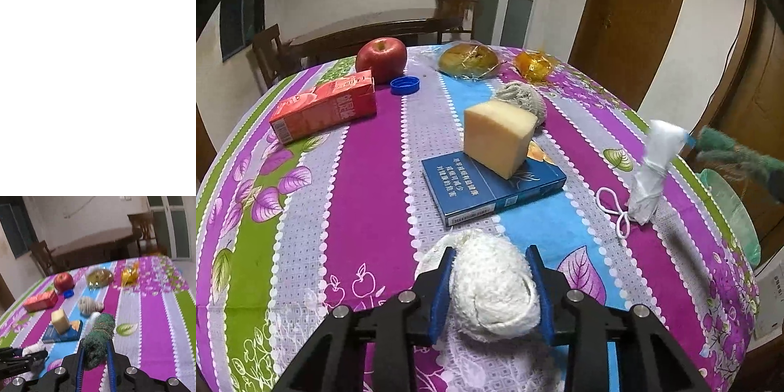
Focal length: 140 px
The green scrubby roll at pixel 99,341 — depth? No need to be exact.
11 centimeters

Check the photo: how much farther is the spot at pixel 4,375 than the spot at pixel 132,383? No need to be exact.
9 centimeters

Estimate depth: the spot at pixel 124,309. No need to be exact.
34 centimeters

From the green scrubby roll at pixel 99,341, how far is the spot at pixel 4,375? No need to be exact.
17 centimeters

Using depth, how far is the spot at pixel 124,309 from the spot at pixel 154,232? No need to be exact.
221 centimeters

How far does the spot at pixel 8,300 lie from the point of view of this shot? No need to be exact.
158 centimeters

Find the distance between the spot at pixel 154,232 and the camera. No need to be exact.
204 centimeters

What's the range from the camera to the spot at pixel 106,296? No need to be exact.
42 centimeters

